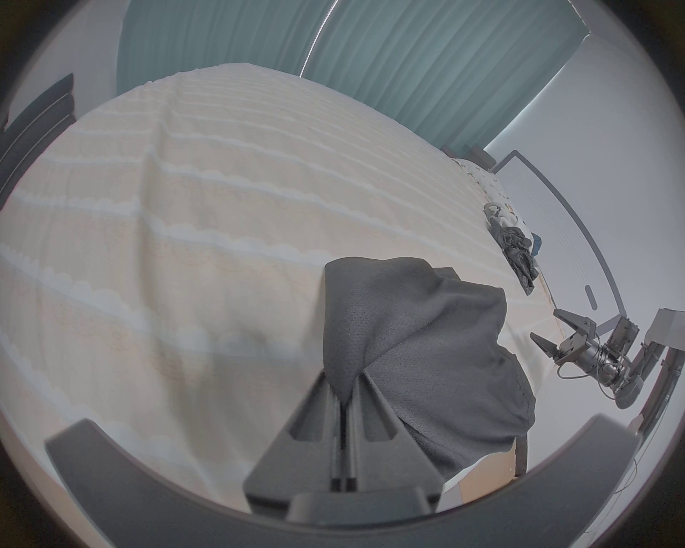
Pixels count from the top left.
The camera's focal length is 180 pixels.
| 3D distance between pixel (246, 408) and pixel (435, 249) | 0.29 m. |
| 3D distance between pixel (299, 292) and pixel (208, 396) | 0.09 m. |
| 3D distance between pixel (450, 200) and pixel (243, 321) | 0.57 m. |
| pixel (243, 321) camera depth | 0.11 m. |
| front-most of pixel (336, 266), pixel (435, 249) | Pixel (336, 266). |
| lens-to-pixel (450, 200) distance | 0.46 m. |
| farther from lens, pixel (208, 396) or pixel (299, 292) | Pixel (299, 292). |
